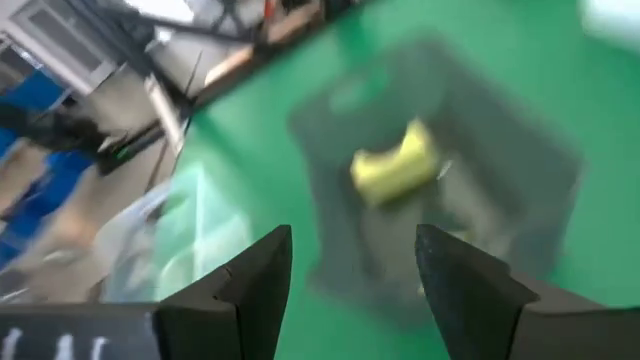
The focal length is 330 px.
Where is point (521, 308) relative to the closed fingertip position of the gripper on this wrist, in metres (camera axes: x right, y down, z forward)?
(0.025, 0.004, -0.052)

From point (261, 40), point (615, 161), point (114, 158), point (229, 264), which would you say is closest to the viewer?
point (229, 264)

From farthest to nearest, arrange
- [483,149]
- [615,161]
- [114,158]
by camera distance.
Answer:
[114,158] > [483,149] > [615,161]

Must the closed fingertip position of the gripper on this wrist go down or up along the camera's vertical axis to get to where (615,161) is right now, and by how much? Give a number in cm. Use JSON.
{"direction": "up", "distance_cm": 3.1}

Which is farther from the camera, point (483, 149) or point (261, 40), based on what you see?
point (261, 40)

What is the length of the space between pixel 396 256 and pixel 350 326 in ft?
0.19

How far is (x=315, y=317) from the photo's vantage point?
240 mm

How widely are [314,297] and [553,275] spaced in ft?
0.52

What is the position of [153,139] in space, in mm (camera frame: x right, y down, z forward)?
(-357, -89, 685)

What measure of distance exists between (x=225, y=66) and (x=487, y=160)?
59.7 centimetres

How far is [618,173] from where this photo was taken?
7.80 inches

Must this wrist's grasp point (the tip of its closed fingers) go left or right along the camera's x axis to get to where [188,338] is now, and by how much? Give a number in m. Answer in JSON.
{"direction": "left", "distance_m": 0.027}

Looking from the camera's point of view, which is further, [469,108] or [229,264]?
[469,108]

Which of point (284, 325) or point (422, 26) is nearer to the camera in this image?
point (284, 325)

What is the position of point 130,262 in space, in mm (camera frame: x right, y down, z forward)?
(-201, 85, 339)

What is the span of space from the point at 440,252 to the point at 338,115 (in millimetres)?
220

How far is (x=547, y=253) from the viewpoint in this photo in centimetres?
18.2

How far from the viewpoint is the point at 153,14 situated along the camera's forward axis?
52.8 centimetres

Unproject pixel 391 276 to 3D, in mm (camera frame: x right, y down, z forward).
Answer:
(50, 67, 230)

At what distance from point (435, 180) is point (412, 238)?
5.3 cm

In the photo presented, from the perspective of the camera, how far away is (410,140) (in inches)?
10.16

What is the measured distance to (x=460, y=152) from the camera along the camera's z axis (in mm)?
265

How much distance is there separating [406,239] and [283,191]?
0.16m

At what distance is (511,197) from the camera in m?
0.22

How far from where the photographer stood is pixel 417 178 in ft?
0.85

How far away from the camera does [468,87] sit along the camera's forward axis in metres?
0.23

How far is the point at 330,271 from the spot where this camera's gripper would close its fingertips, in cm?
15.9
